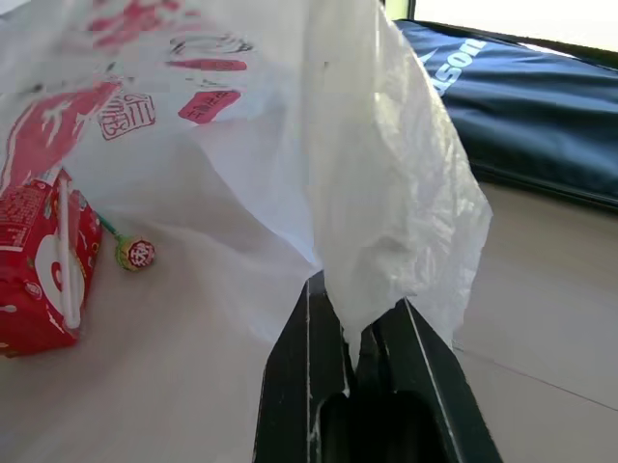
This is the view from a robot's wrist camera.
Would you say the lollipop near <136, 253> lies more than 60cm from where the camera is?
no

What's the camera depth reading for the spot at pixel <60, 272>? (in centimeters) A rough figure will do.
Estimated at 22cm.

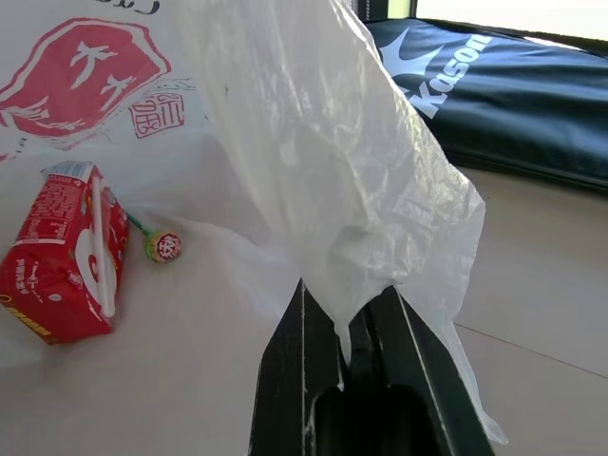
Would you say the spot at pixel <156, 236> lies more than 60cm from where the camera is?
no

What's the camera depth reading for the carton near <63, 252>? (in centimeters) A rough figure will do.
Estimated at 20cm.

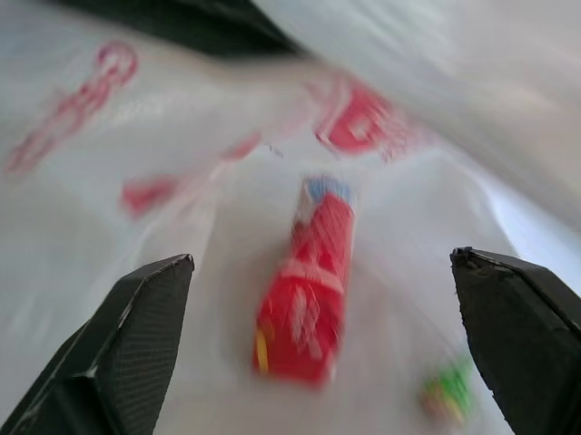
Would you say the small red-and-white carton near <304, 281> lies more than 8cm from where the camera is?
yes

What's the camera depth reading for the spot at pixel <531, 382>? (in centimeters) A rough figure will do.
Estimated at 7cm.

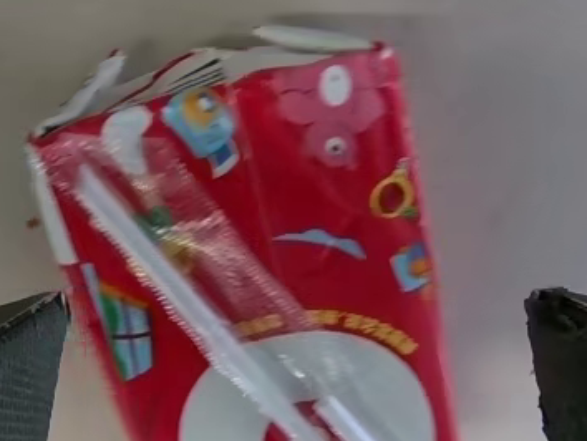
Would you say the small red-and-white carton near <262, 347> lies more than 7.9cm from where the camera is?
yes

What's the camera depth reading for the spot at pixel <48, 188>? (in centimeters) A rough figure will do.
Estimated at 10cm.

